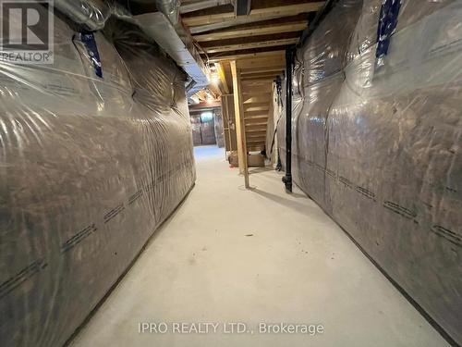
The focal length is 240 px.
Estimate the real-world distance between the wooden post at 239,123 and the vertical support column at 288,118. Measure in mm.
855 millimetres
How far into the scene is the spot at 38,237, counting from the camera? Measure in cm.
154.1 centimetres
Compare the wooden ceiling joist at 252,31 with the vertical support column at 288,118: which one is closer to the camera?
the wooden ceiling joist
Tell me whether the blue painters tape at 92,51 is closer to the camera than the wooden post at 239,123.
yes
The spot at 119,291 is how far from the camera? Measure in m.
2.098 metres
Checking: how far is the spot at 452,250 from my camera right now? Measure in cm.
153.4 centimetres
